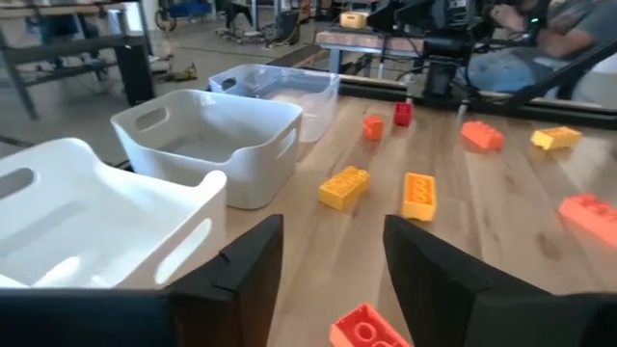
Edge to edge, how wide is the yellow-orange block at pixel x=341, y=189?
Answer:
0.036 m
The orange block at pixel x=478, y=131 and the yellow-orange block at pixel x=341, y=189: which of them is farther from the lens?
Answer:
The orange block
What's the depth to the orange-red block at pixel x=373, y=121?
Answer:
0.497 m
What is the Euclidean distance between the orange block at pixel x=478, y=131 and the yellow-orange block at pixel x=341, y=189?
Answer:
0.301 m
